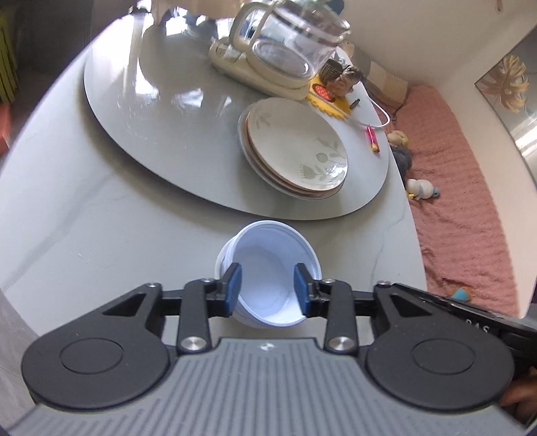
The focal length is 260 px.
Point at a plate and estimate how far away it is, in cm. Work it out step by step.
Pixel: (293, 140)
Endpoints: (250, 111), (345, 176)
Span in the image = √((345 - 250)² + (176 - 111)²) = 115 px
True span ≈ 18.3 cm
Depth = focal length · true span / span in the image = 260 · 18.3 / 115 = 41.4 cm
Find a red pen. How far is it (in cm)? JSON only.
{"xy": [370, 132], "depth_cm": 61.7}
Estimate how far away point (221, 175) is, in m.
0.357
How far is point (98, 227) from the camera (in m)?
0.267
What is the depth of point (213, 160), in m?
0.362
